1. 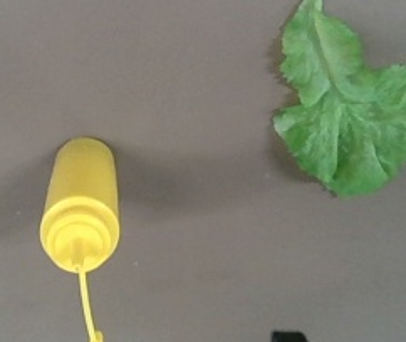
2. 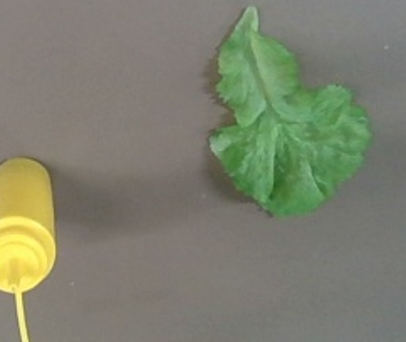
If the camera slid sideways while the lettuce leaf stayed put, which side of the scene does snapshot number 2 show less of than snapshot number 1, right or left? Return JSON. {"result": "left"}
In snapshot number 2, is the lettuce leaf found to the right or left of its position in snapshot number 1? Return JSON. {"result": "left"}
